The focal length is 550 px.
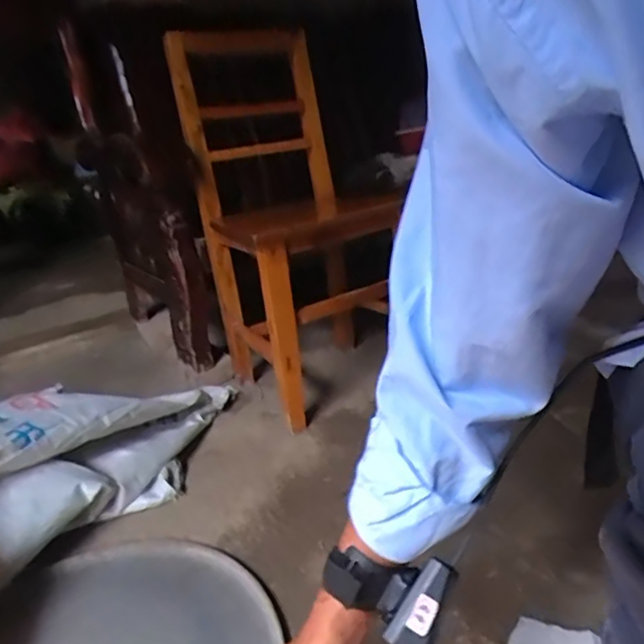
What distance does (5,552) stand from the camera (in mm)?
694

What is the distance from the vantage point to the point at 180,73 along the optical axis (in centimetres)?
119.4

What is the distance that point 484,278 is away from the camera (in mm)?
303

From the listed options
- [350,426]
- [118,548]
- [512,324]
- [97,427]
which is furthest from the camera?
[350,426]

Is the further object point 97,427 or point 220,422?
point 220,422

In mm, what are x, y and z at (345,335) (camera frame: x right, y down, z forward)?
(57, 34, 1364)

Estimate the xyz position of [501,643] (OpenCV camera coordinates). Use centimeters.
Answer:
(18.7, 33.6, 57.9)

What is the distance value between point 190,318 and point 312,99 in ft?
1.873

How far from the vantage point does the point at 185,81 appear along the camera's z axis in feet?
3.933

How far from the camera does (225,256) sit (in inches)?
45.91

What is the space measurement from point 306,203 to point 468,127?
44.46 inches

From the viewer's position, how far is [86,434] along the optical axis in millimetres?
860

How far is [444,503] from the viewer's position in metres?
0.399

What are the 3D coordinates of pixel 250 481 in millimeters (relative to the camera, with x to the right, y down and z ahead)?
(-118, 261, 910)

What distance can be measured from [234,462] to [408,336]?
26.49 inches

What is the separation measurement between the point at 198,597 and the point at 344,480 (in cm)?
28.9

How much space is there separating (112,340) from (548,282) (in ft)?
4.982

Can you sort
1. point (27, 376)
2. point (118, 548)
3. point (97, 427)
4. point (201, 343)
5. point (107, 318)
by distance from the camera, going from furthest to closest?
1. point (107, 318)
2. point (27, 376)
3. point (201, 343)
4. point (97, 427)
5. point (118, 548)

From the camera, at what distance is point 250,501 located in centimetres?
85.9

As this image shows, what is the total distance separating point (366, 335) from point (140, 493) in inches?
27.36

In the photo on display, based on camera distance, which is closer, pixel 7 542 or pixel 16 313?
pixel 7 542

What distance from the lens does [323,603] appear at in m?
0.411

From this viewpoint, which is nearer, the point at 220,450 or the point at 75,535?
the point at 75,535
